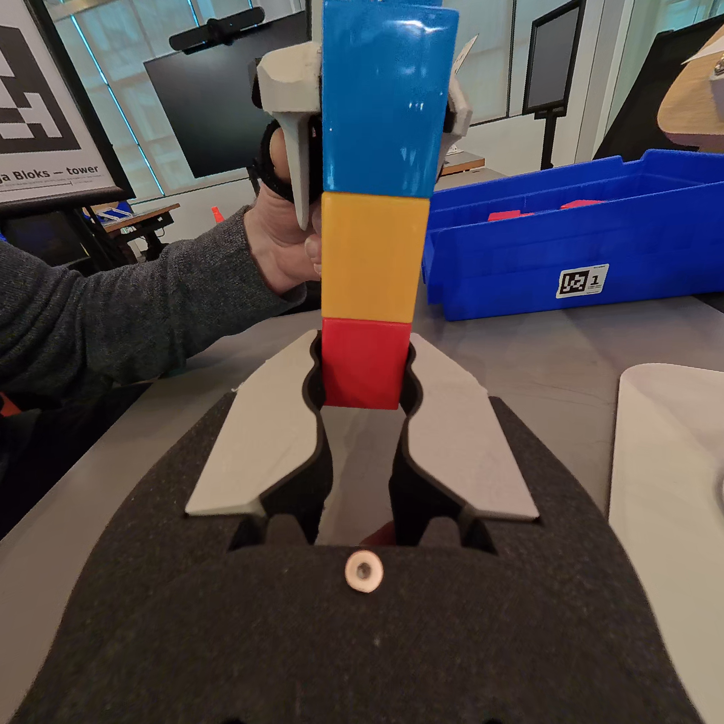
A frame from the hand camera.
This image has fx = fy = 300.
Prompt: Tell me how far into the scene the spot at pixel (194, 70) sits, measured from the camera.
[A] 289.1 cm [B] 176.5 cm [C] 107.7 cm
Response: [A] 289.1 cm

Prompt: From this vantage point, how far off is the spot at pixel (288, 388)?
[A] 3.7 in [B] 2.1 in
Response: [A] 3.7 in

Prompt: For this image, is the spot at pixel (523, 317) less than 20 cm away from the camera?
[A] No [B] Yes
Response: [A] No

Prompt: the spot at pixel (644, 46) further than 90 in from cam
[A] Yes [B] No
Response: [A] Yes

